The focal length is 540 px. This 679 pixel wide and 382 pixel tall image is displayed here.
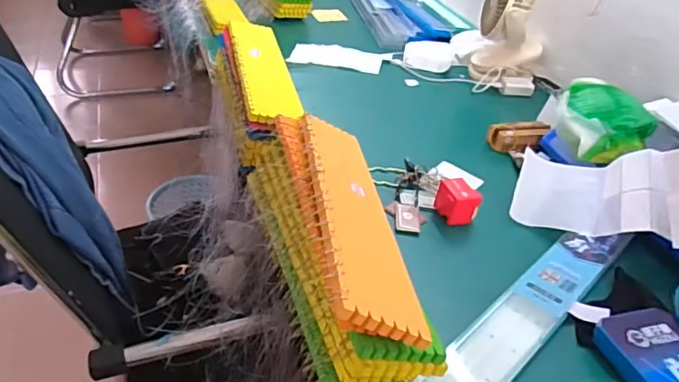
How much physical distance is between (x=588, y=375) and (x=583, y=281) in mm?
105

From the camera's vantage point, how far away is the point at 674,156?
640mm

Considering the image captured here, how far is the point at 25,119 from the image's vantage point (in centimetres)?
59.5

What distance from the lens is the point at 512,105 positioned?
1.079m

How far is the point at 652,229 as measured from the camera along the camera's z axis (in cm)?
66.4

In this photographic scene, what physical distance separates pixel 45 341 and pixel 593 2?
1443mm

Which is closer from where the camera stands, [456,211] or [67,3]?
[456,211]

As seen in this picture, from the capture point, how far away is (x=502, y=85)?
3.542ft

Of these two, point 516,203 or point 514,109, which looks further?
point 514,109

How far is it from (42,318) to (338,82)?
3.269ft

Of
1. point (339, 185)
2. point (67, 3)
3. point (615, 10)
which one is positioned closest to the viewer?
point (339, 185)

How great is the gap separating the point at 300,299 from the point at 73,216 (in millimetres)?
310

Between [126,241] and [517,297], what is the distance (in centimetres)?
68.2

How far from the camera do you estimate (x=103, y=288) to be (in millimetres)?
686

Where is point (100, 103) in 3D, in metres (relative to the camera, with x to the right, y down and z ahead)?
(-1.206, -0.440, 2.564)

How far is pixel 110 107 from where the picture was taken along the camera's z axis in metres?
2.587

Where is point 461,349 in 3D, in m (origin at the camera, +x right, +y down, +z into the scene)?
(0.117, 0.155, 0.558)

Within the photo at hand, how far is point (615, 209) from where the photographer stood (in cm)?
70.5

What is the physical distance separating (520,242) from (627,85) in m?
0.416

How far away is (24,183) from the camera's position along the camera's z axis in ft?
1.862

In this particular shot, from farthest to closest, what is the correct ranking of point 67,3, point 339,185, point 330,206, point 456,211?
point 67,3 > point 456,211 > point 339,185 > point 330,206

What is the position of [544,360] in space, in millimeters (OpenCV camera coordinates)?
(196, 164, 566)

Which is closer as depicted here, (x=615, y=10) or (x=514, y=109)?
(x=615, y=10)
